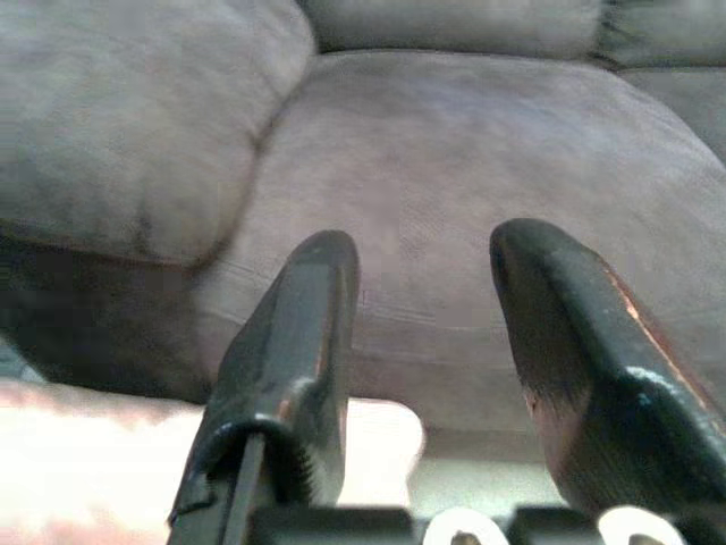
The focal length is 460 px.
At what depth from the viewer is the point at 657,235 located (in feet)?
1.229

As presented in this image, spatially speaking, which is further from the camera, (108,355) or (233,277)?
(108,355)

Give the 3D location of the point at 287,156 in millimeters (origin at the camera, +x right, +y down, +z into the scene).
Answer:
(-68, -97, 413)

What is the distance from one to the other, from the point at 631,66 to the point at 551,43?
0.134 meters

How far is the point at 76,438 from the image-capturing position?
346 millimetres

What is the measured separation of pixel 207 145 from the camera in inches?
12.75

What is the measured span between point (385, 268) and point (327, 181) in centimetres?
9.5

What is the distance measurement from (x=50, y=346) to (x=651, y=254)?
0.533m

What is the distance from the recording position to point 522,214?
0.374 m

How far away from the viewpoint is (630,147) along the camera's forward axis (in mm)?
441

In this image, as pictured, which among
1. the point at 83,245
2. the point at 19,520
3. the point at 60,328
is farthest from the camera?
the point at 60,328

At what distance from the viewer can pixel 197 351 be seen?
1.293 feet

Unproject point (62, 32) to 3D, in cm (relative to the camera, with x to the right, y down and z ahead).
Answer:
(-19.4, -14.9, 29.7)

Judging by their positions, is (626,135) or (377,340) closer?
(377,340)

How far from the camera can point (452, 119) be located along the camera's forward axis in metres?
0.453

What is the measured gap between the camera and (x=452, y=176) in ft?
1.291

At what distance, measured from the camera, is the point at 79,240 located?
28.2cm

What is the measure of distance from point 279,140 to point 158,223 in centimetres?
18.1

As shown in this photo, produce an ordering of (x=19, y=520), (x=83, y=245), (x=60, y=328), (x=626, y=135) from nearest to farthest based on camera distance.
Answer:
(x=83, y=245) → (x=19, y=520) → (x=60, y=328) → (x=626, y=135)

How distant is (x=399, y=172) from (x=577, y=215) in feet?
0.496

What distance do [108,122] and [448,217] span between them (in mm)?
245

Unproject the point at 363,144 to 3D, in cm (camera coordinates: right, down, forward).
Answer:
(0.0, -10.9, 42.1)

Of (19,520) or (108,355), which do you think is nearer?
(19,520)
